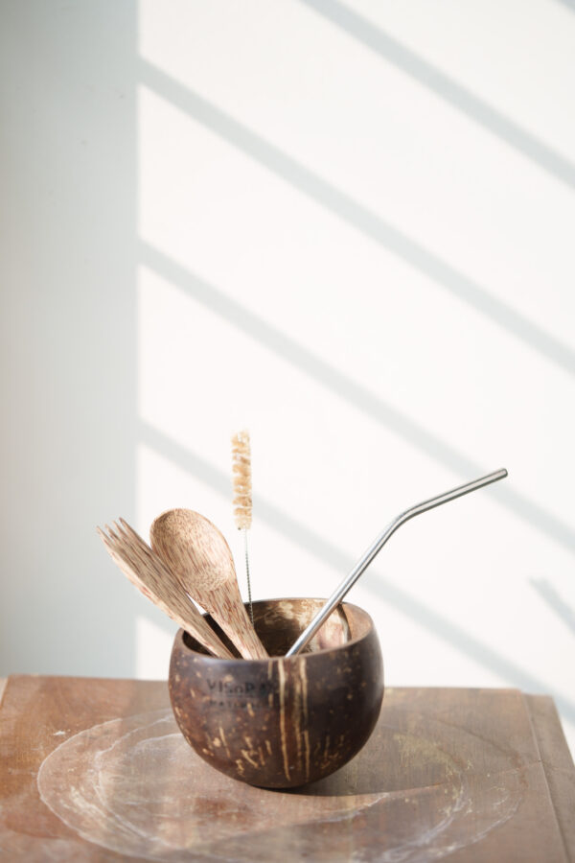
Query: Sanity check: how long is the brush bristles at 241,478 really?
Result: 0.060m.
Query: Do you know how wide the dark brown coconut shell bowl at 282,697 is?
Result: It measures about 0.120m.
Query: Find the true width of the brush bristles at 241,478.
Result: My estimate is 0.011m.
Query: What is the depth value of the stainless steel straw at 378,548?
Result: That's 0.790m.
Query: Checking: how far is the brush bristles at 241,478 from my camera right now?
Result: Close to 0.810m.
